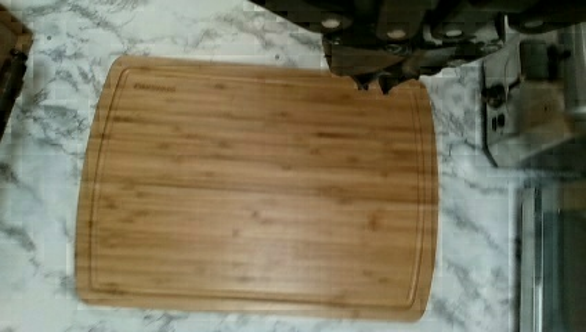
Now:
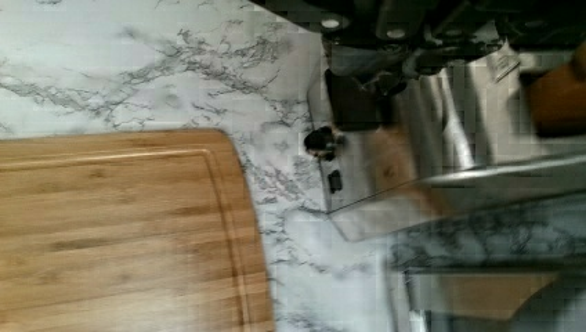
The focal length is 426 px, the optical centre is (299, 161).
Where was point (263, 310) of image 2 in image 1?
[433, 197]
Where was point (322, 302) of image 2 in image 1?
[469, 205]
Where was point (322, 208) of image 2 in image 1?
[479, 144]
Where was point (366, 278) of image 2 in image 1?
[502, 197]
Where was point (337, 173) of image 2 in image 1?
[502, 115]
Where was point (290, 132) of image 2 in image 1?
[464, 89]
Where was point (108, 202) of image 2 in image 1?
[349, 113]
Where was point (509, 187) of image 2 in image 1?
out of view
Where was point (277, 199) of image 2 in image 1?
[448, 134]
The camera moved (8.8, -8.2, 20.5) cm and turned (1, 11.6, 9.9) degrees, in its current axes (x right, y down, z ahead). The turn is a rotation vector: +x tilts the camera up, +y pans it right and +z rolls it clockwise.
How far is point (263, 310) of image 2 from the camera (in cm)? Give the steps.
Same point in image 1: (433, 197)
Lens distortion: small
With the camera's turn undone = (433, 197) rotated by (-1, -11.6, -9.9) degrees = (348, 187)
Disparity in y = 187 - 310 = -123 px
Pixels from centre = 187 - 161 = 26 px
Depth = (focal length * move down - pixels from centre * move ahead) / disparity = (426 * (-8.2) - 26 * 20.5) / (-123) = (-3493.2 - 533) / (-123) = -4026.2 / (-123) = 32.7 cm
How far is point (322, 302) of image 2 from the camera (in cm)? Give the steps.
Same point in image 1: (469, 205)
Lens distortion: small
With the camera's turn undone = (469, 205) rotated by (-1, -11.6, -9.9) degrees = (381, 189)
Disparity in y = 189 - 302 = -113 px
Pixels from centre = 189 - 161 = 28 px
Depth = (focal length * move down - pixels from centre * move ahead) / disparity = (426 * (-8.2) - 28 * 20.5) / (-113) = (-3493.2 - 574) / (-113) = -4067.2 / (-113) = 36.0 cm
